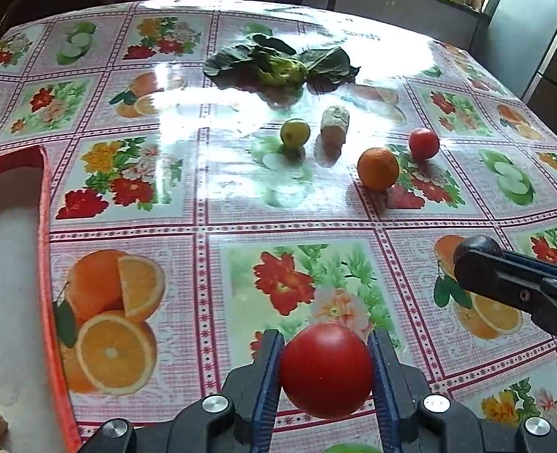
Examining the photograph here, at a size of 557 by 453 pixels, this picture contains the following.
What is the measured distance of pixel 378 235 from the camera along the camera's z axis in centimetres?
23.6

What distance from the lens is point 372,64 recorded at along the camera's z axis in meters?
0.42

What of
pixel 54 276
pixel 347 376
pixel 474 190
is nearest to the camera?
pixel 347 376

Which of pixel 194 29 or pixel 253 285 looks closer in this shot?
pixel 253 285

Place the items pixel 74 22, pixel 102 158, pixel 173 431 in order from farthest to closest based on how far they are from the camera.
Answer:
pixel 74 22, pixel 102 158, pixel 173 431

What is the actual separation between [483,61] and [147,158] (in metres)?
1.77

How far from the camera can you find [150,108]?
30.6 centimetres

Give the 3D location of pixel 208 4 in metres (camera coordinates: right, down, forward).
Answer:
(-0.114, -0.330, 0.424)

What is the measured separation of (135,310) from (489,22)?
6.416ft

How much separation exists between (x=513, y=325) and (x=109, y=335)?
0.26 metres

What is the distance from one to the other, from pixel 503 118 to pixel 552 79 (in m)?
1.08

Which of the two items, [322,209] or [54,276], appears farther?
[322,209]

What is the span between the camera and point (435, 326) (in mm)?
189

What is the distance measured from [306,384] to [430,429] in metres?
0.04

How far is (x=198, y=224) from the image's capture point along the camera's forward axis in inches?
8.70

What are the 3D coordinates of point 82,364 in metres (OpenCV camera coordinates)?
(-0.106, 0.069, 0.148)

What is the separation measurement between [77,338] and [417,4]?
1.80 metres

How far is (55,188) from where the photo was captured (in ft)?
0.74

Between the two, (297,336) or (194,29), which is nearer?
(297,336)

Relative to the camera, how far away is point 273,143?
29.1 cm

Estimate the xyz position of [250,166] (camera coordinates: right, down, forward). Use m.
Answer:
(-0.023, -0.047, 0.266)

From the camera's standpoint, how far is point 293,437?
13.9 cm

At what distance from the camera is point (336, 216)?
242mm
